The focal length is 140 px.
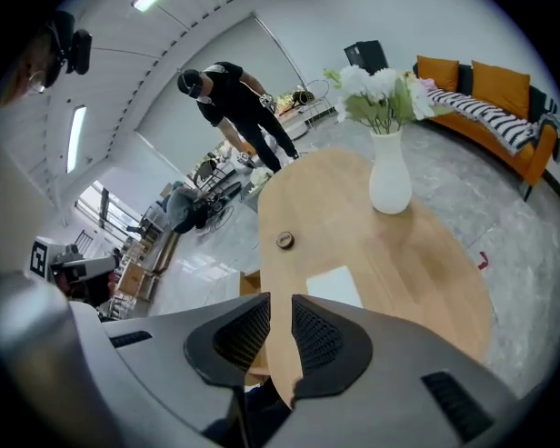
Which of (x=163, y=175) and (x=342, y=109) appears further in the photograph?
(x=163, y=175)

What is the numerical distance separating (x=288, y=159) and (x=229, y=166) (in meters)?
1.678

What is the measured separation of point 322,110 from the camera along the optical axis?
2299 mm

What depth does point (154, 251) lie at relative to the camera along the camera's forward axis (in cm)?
284.4

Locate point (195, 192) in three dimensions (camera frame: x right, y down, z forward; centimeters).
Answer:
(-126.5, -48.0, 183.0)

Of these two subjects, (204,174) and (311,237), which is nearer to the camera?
(311,237)

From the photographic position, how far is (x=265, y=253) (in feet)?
1.471

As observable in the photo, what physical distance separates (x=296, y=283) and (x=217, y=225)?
183.6 centimetres

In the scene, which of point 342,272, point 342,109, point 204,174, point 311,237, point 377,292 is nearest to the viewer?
point 342,109

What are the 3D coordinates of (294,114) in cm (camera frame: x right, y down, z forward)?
(26.5, -207.4, 218.6)

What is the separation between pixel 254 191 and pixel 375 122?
1.284 metres

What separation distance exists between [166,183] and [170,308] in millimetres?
3052

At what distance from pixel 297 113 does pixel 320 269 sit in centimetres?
291.2

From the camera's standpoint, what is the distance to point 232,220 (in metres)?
1.735

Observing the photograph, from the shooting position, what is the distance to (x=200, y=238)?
2.010m

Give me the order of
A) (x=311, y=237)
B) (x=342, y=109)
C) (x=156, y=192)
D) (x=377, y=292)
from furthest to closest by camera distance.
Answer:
1. (x=156, y=192)
2. (x=311, y=237)
3. (x=377, y=292)
4. (x=342, y=109)

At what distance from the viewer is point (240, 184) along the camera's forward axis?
85.37 inches

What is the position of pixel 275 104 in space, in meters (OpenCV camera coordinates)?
(-0.083, -2.469, 2.331)

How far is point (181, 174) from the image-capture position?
295.8cm

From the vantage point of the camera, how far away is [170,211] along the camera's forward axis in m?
1.615

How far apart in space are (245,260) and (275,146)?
7.155 feet

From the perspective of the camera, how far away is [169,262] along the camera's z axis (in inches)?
91.91

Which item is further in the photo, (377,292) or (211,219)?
(211,219)
